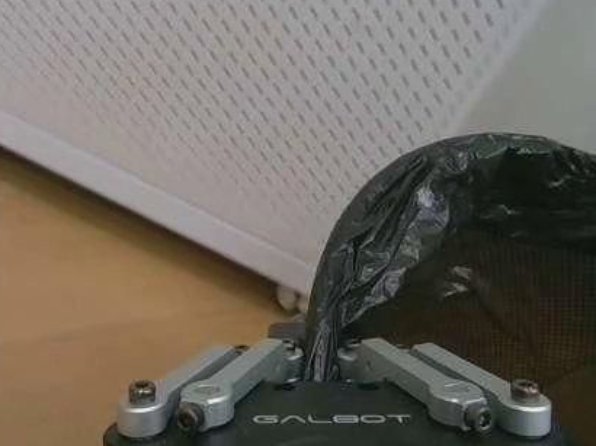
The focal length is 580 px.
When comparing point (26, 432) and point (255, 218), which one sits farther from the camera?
point (255, 218)

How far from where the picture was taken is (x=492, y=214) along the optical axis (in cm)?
26.1

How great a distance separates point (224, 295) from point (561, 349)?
0.465 metres

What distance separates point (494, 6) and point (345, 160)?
193 millimetres

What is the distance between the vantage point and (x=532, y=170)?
0.249m

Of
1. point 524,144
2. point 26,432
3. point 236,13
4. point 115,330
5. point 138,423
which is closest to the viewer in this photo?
point 138,423

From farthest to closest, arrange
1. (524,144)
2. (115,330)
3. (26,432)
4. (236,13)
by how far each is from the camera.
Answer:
(115,330)
(236,13)
(26,432)
(524,144)

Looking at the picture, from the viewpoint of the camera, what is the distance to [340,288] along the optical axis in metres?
0.205

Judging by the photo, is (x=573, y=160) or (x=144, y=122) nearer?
(x=573, y=160)

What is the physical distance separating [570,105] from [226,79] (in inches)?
13.51

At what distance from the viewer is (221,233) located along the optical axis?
2.096 ft

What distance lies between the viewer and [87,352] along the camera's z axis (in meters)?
0.547

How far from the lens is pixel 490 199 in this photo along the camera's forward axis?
0.256 metres

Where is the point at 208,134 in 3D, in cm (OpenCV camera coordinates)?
(-9.1, -9.1, 57.9)

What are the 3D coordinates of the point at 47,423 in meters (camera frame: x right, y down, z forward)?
(-0.210, 0.167, 0.478)

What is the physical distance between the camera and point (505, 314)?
0.930ft

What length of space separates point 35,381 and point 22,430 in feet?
0.157

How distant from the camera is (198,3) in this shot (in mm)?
514

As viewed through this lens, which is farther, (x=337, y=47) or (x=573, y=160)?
(x=337, y=47)

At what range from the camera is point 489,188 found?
252 millimetres

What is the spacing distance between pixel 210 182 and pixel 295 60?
0.163m

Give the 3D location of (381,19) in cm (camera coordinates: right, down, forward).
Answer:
(7.3, -17.9, 49.7)

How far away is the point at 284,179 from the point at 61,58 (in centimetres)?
25.6
